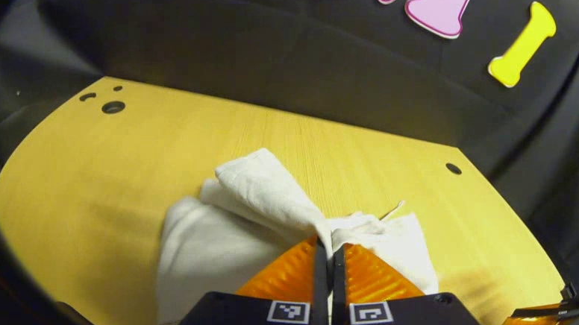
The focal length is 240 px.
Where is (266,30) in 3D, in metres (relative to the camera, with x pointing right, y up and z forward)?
(-0.050, 0.259, 0.359)

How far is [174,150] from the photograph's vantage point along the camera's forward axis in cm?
36.1

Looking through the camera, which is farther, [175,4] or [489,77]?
[489,77]

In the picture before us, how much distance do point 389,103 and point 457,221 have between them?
1.066 ft

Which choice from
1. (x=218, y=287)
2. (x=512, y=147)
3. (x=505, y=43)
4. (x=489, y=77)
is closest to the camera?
(x=218, y=287)

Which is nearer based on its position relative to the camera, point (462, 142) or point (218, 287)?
point (218, 287)

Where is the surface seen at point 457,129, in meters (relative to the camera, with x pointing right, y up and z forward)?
(0.458, 0.092, 0.531)

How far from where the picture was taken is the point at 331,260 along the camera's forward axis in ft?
0.376

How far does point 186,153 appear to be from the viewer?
0.364 meters

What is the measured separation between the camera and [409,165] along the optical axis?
0.494 m

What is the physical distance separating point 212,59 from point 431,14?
43.7 centimetres

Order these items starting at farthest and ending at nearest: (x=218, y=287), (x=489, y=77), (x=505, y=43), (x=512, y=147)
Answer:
1. (x=512, y=147)
2. (x=489, y=77)
3. (x=505, y=43)
4. (x=218, y=287)

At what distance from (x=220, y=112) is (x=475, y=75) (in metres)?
0.576

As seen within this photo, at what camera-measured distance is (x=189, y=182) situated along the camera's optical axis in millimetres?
319

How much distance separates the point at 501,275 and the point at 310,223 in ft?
1.449

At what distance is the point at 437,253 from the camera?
30.6 cm

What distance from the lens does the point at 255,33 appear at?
1.201ft

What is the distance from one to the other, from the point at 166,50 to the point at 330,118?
415 mm

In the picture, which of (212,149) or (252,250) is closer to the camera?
(252,250)

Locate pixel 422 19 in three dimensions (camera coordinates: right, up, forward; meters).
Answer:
(0.231, 0.288, 0.304)

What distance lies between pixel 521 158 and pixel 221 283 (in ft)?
2.964

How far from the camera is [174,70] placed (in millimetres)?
453

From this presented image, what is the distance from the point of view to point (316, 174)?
0.408 metres
